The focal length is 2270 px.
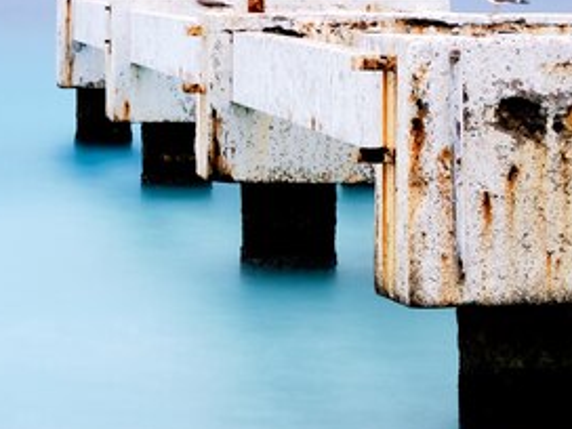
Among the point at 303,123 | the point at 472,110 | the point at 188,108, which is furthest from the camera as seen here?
the point at 188,108

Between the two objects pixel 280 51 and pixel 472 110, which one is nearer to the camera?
pixel 472 110

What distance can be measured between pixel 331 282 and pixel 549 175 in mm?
5168

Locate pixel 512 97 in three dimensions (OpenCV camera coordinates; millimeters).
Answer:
(759, -392, 7640)

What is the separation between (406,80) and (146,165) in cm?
1057

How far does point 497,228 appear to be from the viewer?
25.2 feet

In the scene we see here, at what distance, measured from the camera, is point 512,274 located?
7726mm

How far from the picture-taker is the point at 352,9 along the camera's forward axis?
51.8 ft

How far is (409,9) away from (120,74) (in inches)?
87.9

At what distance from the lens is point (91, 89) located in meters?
21.3

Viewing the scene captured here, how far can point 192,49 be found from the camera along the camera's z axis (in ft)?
43.1

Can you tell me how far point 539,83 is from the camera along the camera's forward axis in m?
7.65

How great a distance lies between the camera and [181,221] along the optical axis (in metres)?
16.1

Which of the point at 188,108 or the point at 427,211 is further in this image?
the point at 188,108

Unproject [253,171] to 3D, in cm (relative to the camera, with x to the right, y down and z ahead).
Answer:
(-17, -23, 1214)

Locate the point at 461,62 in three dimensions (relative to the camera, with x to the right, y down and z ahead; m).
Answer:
(0.59, -0.51, 7.61)

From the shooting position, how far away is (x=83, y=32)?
19.3m

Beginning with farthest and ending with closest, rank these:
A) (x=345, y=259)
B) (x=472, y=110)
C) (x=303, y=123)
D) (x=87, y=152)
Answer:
1. (x=87, y=152)
2. (x=345, y=259)
3. (x=303, y=123)
4. (x=472, y=110)

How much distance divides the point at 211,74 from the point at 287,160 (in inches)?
28.2

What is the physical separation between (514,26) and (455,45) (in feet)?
12.9

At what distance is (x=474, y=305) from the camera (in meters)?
7.92

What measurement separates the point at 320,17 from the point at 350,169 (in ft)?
3.01

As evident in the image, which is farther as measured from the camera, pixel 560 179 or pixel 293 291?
pixel 293 291
